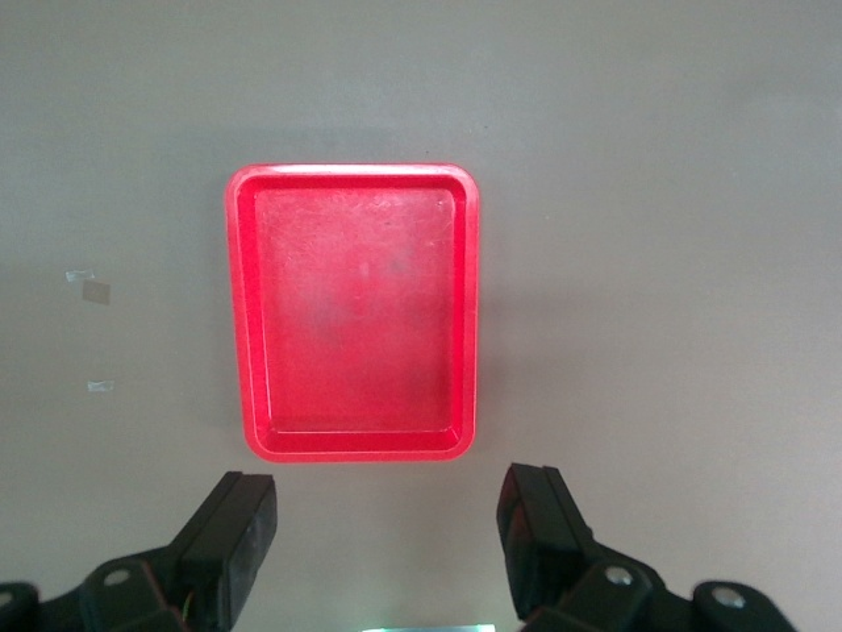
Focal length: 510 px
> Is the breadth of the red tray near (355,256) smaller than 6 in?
no
